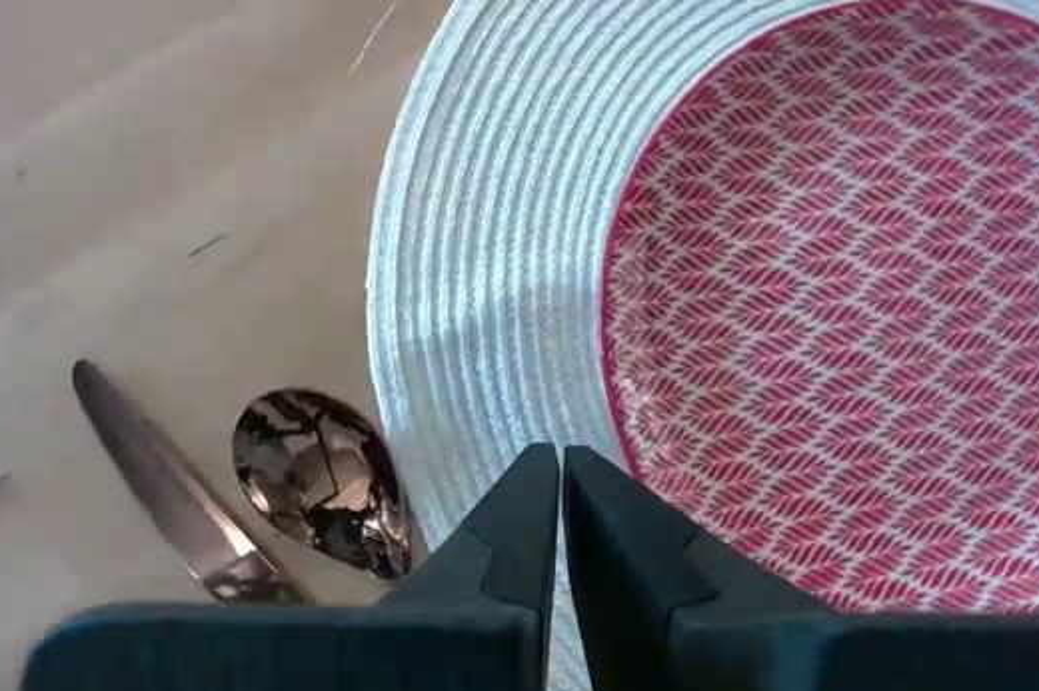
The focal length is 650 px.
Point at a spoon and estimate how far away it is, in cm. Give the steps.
Position in the image: (312, 458)
Endpoints: (236, 429), (407, 515)
Size in pixels = √((407 − 236)² + (515 − 429)²) = 191 px
Real size ≈ 5.6 cm
Distance from the camera = focal length × real size ÷ size in pixels = 650 × 5.6 ÷ 191 = 19.1 cm
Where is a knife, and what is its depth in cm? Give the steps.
Position in the image: (232, 562)
Endpoints: (153, 518), (200, 476)
Size in pixels = √((200 − 153)² + (518 − 476)²) = 63 px
Real size ≈ 1.9 cm
Distance from the camera = focal length × real size ÷ size in pixels = 650 × 1.9 ÷ 63 = 19.6 cm
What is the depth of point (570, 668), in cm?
20.0
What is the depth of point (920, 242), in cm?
21.0
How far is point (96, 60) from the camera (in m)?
0.198
